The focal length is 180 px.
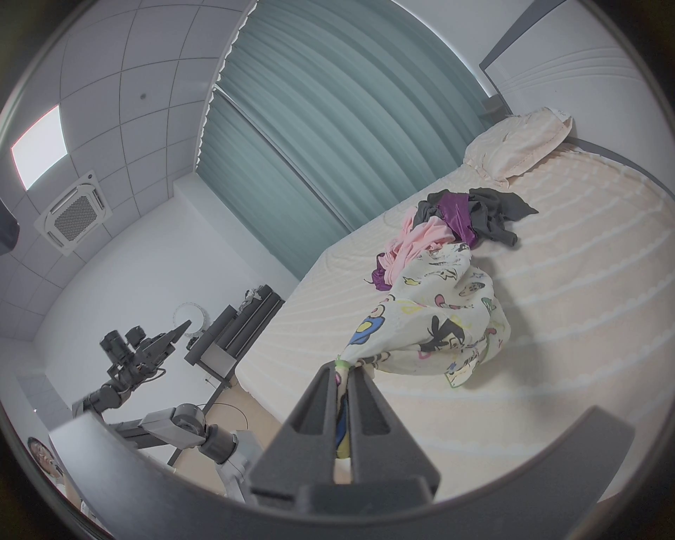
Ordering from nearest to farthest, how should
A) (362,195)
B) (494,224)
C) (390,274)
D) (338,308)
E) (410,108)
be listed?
(494,224) < (390,274) < (338,308) < (410,108) < (362,195)

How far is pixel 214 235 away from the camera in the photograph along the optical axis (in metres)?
2.619

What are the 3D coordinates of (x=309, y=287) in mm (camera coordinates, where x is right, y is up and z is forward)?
(-197, -125, 1300)

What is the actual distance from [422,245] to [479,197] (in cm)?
21.1

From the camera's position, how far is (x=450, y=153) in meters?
1.158

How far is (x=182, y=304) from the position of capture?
2228 millimetres

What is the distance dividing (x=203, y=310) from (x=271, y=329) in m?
2.026

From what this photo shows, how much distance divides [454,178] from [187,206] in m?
3.650

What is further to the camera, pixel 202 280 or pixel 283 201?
pixel 202 280

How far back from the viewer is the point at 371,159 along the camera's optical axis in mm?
1443

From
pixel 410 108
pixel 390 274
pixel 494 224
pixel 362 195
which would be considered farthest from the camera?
pixel 362 195

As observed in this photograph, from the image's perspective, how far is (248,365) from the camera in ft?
3.096

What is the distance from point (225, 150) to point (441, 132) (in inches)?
101.14

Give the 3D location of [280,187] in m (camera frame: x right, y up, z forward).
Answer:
(-0.697, 1.004, 2.058)

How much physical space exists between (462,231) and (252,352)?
1.281 metres

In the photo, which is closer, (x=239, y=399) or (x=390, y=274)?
(x=390, y=274)

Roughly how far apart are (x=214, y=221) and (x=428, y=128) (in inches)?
121.09

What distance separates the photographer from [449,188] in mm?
804

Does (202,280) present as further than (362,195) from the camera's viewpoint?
Yes

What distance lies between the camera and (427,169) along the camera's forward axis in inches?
51.28

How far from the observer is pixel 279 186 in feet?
6.722

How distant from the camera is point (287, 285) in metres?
3.076

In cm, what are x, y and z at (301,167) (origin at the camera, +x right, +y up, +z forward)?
(-37.1, 108.4, 175.3)
